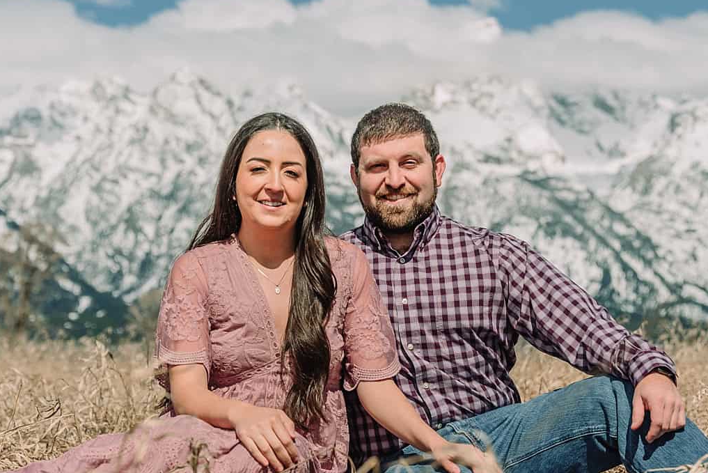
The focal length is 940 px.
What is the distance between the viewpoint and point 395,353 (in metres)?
5.01

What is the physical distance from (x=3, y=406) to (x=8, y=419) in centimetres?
51

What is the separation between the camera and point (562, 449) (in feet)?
15.6

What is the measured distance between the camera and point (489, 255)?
17.8 feet

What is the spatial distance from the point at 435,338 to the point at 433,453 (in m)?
1.21

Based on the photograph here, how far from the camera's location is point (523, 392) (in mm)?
7763

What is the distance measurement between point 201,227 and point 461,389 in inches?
67.9

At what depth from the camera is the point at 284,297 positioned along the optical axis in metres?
4.94

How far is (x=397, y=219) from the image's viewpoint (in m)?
5.44

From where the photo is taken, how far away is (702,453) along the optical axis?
14.6ft

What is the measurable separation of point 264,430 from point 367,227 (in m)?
1.74

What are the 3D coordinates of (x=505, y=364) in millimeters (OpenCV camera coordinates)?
(904, 761, 5597)

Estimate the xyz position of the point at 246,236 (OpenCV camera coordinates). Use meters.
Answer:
(-0.57, 0.00, 5.05)

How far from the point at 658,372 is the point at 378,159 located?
192 centimetres

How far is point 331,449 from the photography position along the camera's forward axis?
4843mm

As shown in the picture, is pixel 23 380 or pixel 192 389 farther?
pixel 23 380

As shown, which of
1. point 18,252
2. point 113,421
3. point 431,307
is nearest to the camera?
point 431,307

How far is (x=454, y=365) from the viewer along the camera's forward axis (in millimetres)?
5317

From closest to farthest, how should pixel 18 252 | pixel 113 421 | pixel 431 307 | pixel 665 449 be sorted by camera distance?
1. pixel 665 449
2. pixel 431 307
3. pixel 113 421
4. pixel 18 252

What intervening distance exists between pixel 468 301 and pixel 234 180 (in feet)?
4.85

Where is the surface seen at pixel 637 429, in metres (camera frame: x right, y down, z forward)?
(1.37, 0.93, 4.55)

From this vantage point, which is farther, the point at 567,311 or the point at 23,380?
the point at 23,380

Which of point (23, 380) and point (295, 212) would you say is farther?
point (23, 380)
